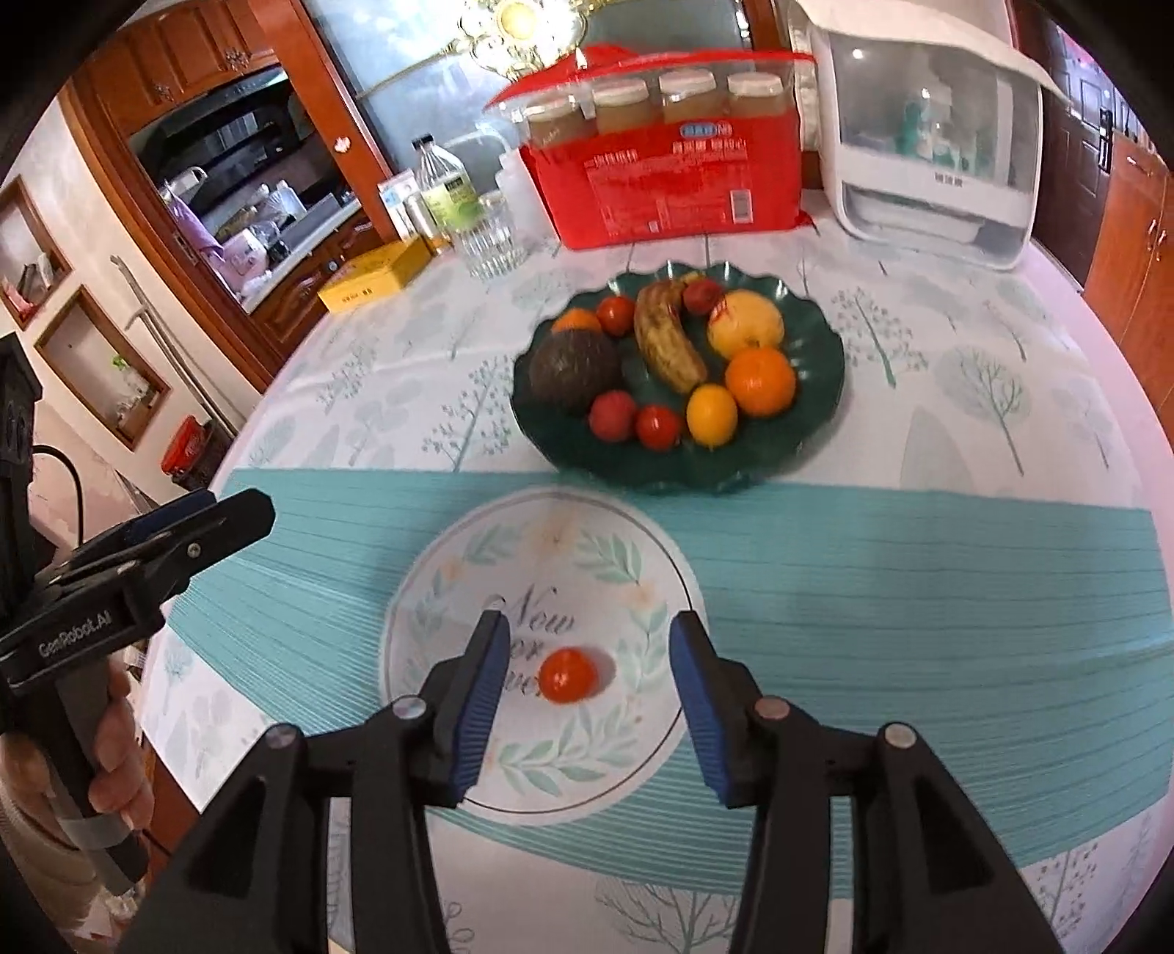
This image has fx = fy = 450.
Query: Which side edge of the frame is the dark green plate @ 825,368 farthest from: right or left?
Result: Left
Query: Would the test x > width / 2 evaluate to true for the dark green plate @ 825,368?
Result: Yes
